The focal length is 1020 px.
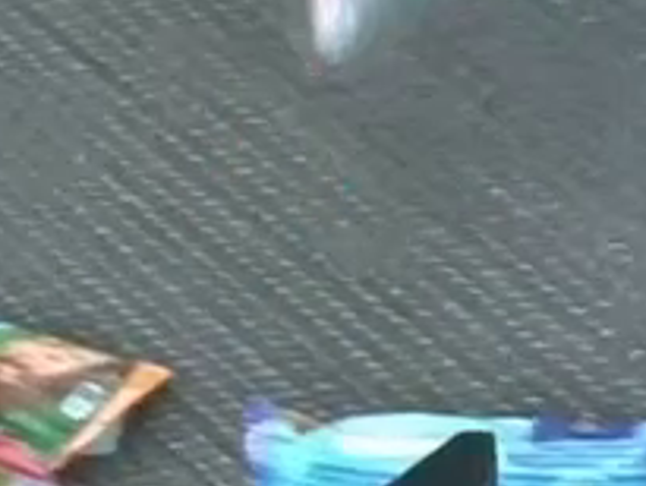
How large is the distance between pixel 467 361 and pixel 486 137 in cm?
6.8

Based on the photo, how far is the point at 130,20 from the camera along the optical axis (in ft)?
1.188

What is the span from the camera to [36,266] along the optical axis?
1.175 feet

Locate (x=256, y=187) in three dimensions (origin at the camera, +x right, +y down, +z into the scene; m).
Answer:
(-0.019, -0.017, 0.336)

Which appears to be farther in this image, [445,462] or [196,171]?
[196,171]

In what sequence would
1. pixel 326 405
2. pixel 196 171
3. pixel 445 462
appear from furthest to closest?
pixel 196 171 > pixel 326 405 > pixel 445 462

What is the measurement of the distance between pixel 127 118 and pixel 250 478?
12.3cm

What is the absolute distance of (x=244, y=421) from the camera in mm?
323

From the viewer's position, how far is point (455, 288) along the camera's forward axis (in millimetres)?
308

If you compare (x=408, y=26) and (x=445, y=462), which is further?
(x=408, y=26)

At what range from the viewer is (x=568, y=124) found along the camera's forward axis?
0.998 feet

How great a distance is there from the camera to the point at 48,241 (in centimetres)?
35.8

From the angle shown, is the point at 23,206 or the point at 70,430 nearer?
the point at 70,430

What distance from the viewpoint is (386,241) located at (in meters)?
0.318

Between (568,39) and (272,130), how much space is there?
97 mm

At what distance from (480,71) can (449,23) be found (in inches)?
0.74

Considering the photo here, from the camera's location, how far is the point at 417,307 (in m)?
0.311

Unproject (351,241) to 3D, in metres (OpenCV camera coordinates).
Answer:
(0.010, 0.000, 0.322)

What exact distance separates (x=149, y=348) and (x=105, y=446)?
3.3 cm

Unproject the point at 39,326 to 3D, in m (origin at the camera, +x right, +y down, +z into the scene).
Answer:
(-0.087, 0.027, 0.354)

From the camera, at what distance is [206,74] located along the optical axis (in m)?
0.349

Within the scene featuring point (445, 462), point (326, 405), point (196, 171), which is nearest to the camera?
point (445, 462)

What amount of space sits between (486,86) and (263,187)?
77 mm
